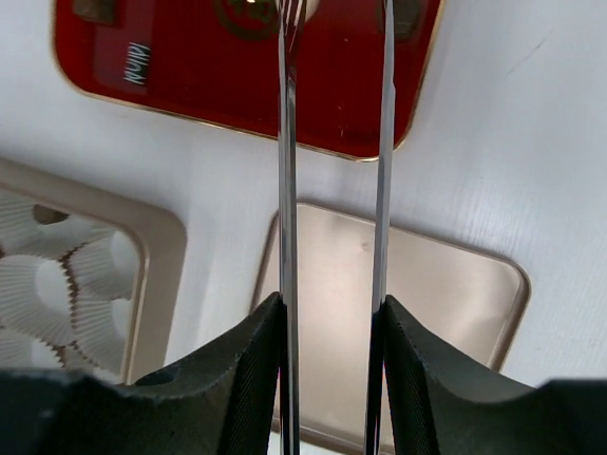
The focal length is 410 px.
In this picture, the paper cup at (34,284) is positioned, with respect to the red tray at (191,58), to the left.
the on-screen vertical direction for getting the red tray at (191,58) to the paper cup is down
